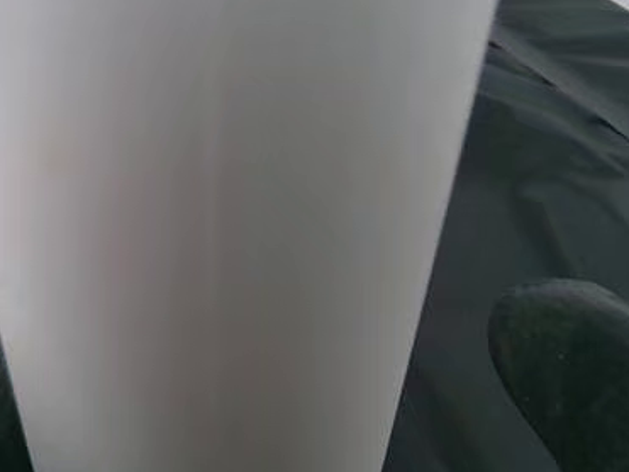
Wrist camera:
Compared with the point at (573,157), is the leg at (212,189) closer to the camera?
yes
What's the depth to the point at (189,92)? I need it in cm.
That's 5.0cm.
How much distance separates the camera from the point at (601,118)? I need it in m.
The camera is 0.331m from the point at (601,118).
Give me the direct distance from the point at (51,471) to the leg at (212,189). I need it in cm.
Looks like 3.2cm.
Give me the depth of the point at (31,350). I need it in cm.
5.7cm or so.
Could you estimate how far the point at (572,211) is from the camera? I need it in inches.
About 10.6in from the camera.
